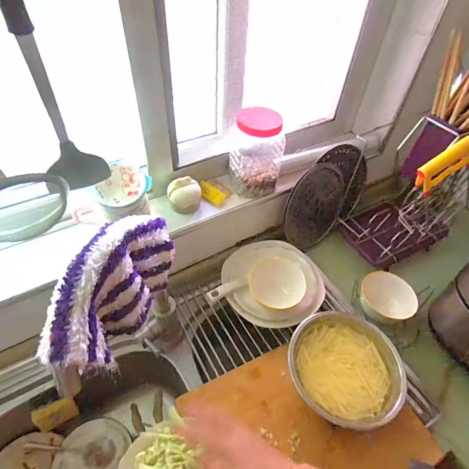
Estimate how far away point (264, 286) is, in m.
0.624
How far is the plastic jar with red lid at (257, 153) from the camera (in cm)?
66.6
